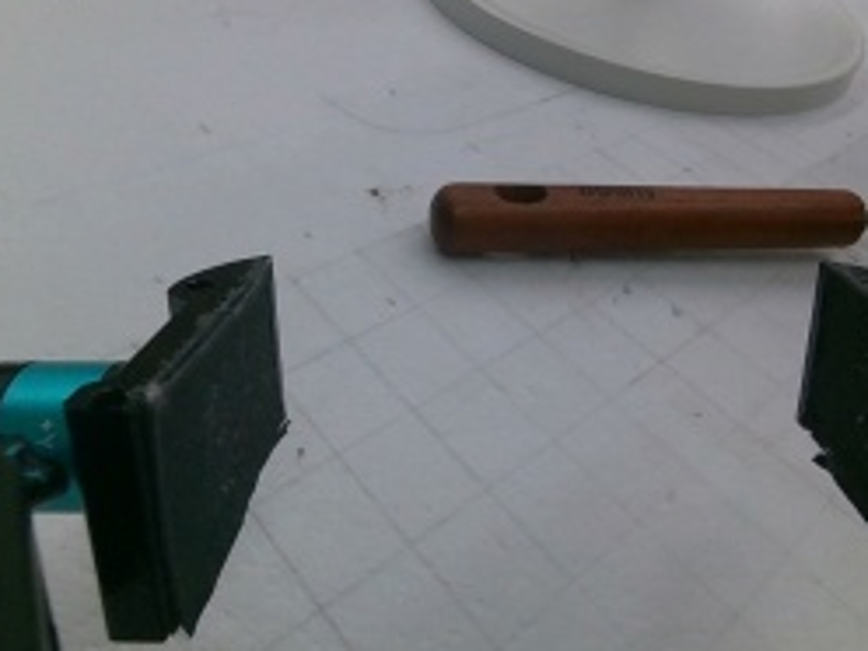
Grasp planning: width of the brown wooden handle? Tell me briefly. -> About 1.7 centimeters.
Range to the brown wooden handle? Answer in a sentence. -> Its depth is about 19.7 centimeters.
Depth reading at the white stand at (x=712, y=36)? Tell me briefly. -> Looks like 31.9 centimeters.
